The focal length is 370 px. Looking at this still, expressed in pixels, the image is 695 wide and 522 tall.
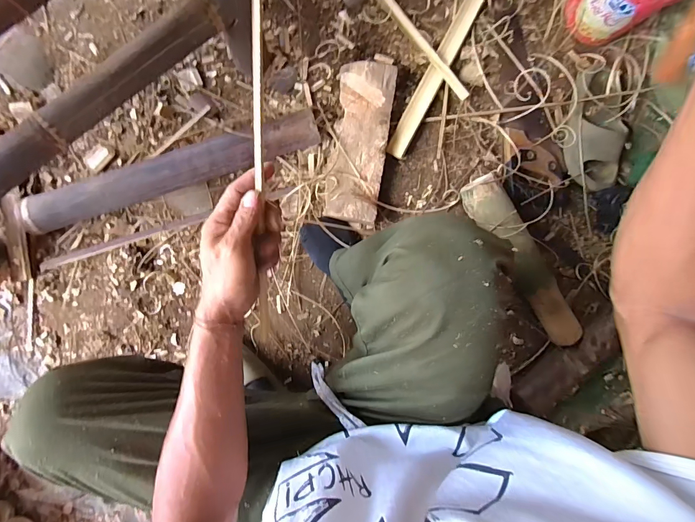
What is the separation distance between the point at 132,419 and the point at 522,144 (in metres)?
0.77

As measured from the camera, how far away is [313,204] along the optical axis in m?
0.72

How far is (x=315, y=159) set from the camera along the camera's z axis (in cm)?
72.4

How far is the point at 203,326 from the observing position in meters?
0.34

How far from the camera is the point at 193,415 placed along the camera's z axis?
1.141 ft

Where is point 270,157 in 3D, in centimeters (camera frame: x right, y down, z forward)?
(-14.7, -19.7, 70.7)

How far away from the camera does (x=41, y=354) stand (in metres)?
0.69

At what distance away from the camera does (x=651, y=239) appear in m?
0.32

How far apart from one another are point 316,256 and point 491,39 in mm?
551

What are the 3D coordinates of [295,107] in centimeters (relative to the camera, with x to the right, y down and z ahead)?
(-10.2, -30.2, 72.7)

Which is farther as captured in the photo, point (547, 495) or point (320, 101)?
point (320, 101)

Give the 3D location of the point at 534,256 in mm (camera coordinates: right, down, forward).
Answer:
(351, -9, 694)

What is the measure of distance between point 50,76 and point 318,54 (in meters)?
0.51

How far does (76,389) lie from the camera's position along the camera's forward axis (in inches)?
14.87

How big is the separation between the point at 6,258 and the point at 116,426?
525mm

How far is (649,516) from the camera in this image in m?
0.23

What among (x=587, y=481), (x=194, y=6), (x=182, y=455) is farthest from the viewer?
(x=194, y=6)

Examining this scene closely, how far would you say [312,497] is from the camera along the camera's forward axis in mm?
317

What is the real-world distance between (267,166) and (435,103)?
499 mm

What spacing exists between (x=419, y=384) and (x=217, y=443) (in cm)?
20.4

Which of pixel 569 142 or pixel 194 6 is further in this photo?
pixel 569 142

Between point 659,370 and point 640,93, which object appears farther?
point 640,93

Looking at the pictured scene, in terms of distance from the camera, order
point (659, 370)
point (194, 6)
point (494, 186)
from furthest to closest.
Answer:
point (494, 186), point (194, 6), point (659, 370)
